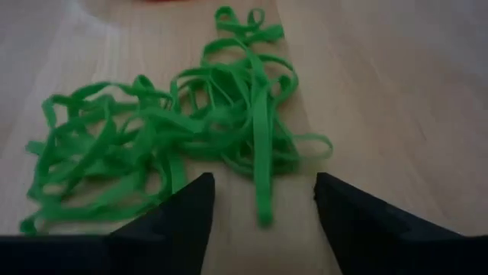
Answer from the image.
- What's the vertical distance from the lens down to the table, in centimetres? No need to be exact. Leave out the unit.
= 11
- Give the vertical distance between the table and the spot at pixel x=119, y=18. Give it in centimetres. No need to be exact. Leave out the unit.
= 0
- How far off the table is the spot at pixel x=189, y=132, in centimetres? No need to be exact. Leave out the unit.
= 2
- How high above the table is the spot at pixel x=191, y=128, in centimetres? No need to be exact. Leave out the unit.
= 2
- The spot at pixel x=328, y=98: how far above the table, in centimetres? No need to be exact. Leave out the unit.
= 0
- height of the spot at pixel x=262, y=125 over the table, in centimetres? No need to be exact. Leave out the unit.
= 2
